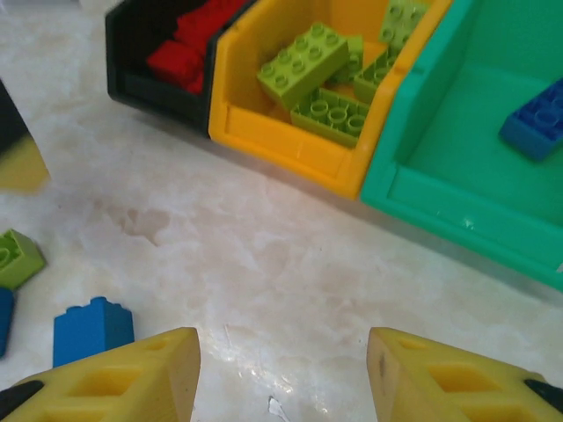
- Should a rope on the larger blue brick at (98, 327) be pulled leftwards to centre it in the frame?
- no
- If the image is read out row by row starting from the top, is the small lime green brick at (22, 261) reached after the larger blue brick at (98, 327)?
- no
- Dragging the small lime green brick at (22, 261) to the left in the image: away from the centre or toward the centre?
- away from the centre
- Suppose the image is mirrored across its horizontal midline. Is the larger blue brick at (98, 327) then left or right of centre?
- left
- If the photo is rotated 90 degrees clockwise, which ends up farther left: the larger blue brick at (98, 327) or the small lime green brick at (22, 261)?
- the larger blue brick
